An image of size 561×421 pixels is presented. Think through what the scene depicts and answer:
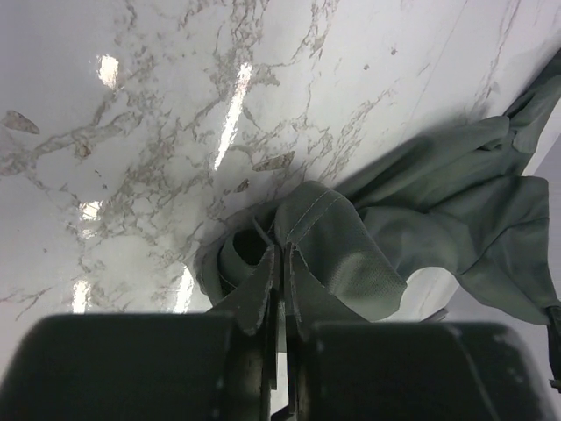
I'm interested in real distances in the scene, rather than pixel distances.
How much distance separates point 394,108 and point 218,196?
0.431 feet

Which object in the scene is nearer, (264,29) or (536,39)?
(264,29)

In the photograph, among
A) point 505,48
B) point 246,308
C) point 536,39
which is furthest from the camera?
point 536,39

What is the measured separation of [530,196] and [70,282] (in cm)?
51.8

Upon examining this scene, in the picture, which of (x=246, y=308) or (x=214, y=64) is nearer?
(x=246, y=308)

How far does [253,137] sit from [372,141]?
3.81 inches

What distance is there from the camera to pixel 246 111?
150 millimetres

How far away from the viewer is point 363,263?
178 mm

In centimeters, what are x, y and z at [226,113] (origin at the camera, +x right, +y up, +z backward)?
(-2.5, 4.1, -14.4)

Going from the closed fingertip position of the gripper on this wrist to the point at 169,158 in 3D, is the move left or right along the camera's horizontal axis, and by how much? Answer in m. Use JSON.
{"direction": "left", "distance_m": 0.045}

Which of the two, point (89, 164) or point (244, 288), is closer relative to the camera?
point (244, 288)

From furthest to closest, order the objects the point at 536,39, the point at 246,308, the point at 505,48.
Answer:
the point at 536,39, the point at 505,48, the point at 246,308

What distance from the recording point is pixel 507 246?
43.0 cm

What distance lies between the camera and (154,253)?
15.7cm

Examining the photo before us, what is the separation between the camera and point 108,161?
0.402 ft

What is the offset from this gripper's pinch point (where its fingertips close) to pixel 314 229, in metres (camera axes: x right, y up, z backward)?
(0.017, 0.009, -0.035)

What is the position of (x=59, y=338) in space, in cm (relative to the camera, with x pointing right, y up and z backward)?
(-2.2, -1.2, -3.3)

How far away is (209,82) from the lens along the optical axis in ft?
0.432

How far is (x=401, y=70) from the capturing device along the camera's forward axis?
0.670ft

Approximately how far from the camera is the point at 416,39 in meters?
0.199

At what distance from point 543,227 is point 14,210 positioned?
533 millimetres

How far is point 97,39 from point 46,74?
0.018 metres

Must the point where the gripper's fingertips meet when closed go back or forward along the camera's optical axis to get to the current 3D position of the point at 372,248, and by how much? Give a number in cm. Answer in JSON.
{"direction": "forward", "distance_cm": 2.9}

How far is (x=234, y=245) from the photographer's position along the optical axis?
0.176 meters

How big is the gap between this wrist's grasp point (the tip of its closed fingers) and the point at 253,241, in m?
0.039

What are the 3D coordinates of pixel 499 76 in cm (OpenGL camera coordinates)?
(18.9, 11.9, -30.0)

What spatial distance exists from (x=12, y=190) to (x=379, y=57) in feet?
0.582
